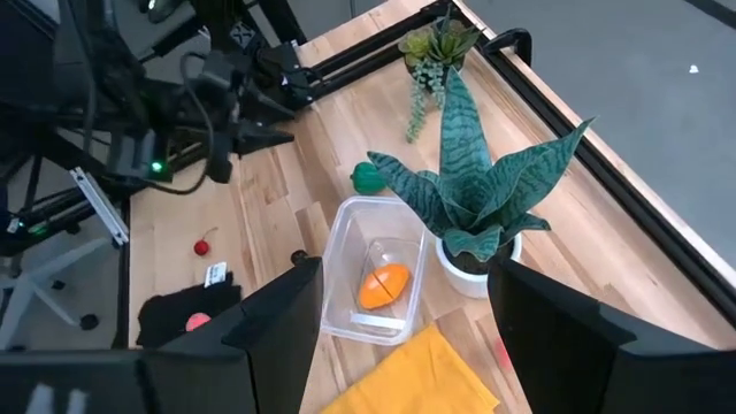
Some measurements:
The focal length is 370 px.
Input: Distance of point <623, 321> from the lens?
Output: 6.6 cm
Input: am i right that point <455, 385> is further from camera than point <434, 53>
Write 1 for yes and 0 for no.
Output: 0
Input: How far does the camera sit from point <665, 185>?
Output: 130.7 cm
Input: Compared with point <689, 106>, is point <66, 56> farther from the camera? Write 1 for yes and 0 for no.
Output: 0
Input: the camera and point <552, 345> less than 4 cm apart? Write 1 for yes and 0 for no.
Output: 0
Input: Can you estimate how far point <552, 345> is from point <455, 385>?
Output: 38.7 cm
Input: Length of the straight line joining point <66, 56> and point <623, 321>?
Output: 49.5 cm
Input: Estimate the real-world distance between point <434, 53> and point <689, 106>.
Output: 140.6 cm
